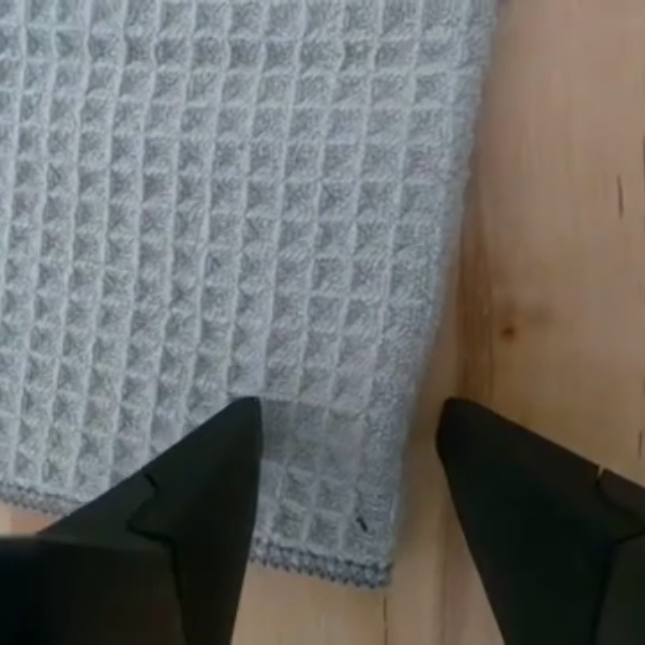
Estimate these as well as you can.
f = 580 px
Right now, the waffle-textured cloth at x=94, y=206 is 7 cm from the gripper tips.
